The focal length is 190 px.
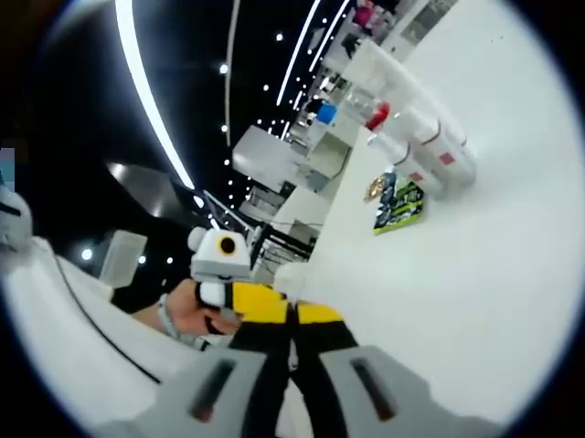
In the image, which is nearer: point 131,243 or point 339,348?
point 339,348

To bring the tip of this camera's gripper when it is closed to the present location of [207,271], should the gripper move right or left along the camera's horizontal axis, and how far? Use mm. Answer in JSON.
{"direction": "left", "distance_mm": 122}

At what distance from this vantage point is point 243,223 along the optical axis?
67.6cm

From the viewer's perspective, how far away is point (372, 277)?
0.861 feet

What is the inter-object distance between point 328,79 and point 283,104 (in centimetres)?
144.3

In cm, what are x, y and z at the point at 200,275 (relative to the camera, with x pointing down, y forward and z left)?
(7.6, 22.1, 12.2)

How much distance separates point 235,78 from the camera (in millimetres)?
2820

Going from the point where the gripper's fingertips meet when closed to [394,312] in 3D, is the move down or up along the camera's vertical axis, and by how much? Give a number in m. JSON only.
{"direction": "down", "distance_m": 0.058}

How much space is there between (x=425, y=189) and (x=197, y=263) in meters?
0.309

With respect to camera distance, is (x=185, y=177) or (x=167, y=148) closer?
(x=167, y=148)

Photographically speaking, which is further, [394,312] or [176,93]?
[176,93]

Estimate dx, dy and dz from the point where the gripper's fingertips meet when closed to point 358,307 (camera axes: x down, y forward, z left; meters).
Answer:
(0.081, 0.124, -0.085)

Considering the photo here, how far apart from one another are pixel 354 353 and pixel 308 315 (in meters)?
0.035

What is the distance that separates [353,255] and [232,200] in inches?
207.36

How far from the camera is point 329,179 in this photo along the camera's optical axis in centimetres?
391.6

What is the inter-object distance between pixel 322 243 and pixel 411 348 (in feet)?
1.424

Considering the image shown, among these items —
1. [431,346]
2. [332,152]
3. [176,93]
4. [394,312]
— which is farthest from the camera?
[332,152]

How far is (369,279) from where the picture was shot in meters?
0.266

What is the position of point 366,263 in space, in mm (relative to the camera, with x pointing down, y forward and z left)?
(78, 297, -122)

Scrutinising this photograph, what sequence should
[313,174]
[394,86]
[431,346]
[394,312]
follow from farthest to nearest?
[313,174]
[394,312]
[394,86]
[431,346]

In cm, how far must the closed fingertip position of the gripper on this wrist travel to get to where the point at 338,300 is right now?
22.2

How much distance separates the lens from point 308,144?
3525mm

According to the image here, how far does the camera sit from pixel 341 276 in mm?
353

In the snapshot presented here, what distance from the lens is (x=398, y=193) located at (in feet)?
0.970

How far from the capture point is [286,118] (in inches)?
187.92

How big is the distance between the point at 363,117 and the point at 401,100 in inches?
2.37

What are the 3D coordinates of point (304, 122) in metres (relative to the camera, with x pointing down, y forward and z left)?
(-2.500, 4.650, -0.289)
